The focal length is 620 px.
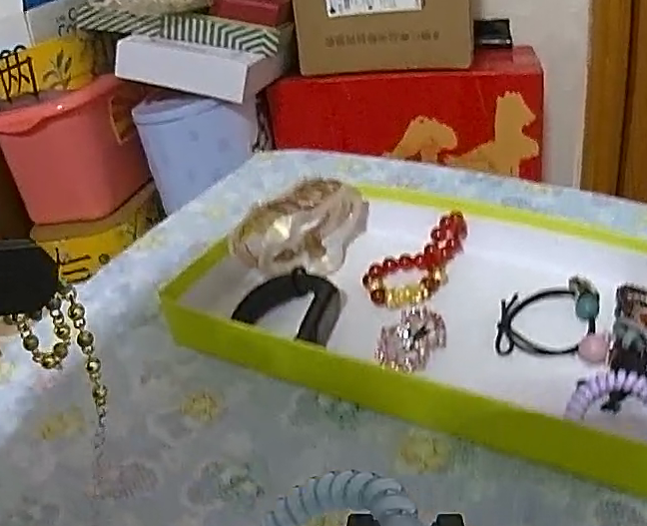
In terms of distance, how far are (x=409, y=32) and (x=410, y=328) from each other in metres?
0.610

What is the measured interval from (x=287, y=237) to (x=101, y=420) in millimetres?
143

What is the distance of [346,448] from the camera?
10.39 inches

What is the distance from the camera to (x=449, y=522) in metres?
0.103

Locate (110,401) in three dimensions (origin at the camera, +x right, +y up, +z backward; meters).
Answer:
(-0.114, -0.069, -0.307)

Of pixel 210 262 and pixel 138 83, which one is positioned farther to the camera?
pixel 138 83

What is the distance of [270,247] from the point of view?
1.142 ft

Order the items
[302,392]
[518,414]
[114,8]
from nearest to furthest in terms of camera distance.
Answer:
[518,414] < [302,392] < [114,8]

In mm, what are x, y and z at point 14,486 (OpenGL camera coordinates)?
(-157, -102, -264)

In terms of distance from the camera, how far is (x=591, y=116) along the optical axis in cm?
93.4

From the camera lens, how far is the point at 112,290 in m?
0.402

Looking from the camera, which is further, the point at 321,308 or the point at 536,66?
the point at 536,66

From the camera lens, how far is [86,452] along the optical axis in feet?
0.914

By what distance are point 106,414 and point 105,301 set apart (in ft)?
0.367

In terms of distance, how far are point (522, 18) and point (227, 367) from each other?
81.5cm

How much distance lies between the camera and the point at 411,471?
0.813 feet

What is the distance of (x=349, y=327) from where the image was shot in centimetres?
33.0

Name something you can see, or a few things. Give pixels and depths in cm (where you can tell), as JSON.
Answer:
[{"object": "chain", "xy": [64, 333]}, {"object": "pink bin", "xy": [67, 155], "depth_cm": 87.0}]
